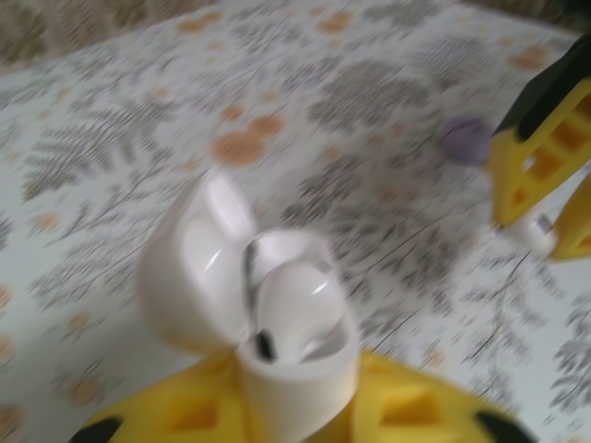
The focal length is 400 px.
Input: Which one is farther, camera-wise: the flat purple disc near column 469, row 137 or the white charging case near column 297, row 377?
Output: the flat purple disc
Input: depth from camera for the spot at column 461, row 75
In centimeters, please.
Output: approximately 44.2 cm
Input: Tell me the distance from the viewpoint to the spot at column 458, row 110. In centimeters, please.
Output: approximately 39.2 cm
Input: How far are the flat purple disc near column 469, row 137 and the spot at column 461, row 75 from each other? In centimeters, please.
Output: approximately 15.4 cm
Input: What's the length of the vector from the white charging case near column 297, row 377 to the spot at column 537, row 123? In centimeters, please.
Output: approximately 12.9 cm
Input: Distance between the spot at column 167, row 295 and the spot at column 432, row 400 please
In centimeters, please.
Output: approximately 4.7 cm
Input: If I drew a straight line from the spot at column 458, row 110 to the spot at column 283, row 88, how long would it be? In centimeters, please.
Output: approximately 17.4 cm
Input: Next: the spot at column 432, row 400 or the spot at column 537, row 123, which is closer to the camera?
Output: the spot at column 432, row 400
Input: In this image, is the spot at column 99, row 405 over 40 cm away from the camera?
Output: nope
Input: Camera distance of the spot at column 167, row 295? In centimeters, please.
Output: approximately 6.1 cm
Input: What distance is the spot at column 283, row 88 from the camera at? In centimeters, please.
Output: approximately 40.9 cm
